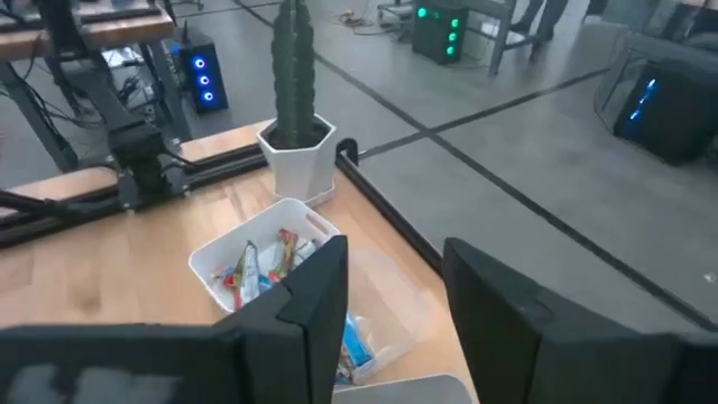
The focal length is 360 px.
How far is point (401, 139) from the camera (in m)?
2.563
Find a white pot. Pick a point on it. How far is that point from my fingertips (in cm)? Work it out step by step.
Where the fingertips would meet: at (393, 262), depth ≈ 10.9 cm
White pot: at (303, 166), depth ≈ 64.2 cm
Forward = object depth - fingertip depth = 64.2 - 10.9 = 53.3 cm
Right of the fingertips ≈ -10.8 cm
Down from the fingertips ≈ -8.0 cm
Straight-line distance = √(forward² + right² + down²) = √(53.3² + (-10.8)² + (-8.0)²) = 55.0 cm
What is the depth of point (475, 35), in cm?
365.9
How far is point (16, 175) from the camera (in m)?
2.078
